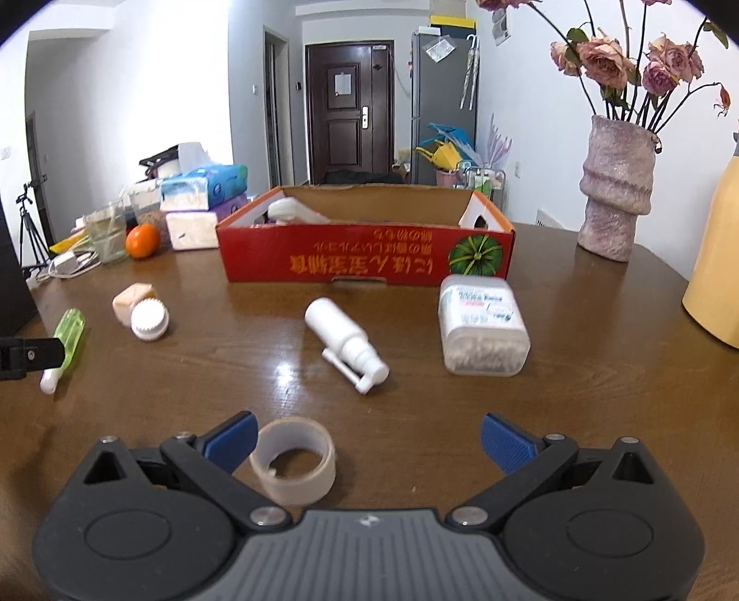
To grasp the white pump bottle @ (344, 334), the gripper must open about 4 cm.
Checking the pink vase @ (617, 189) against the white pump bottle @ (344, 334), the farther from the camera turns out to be the pink vase.
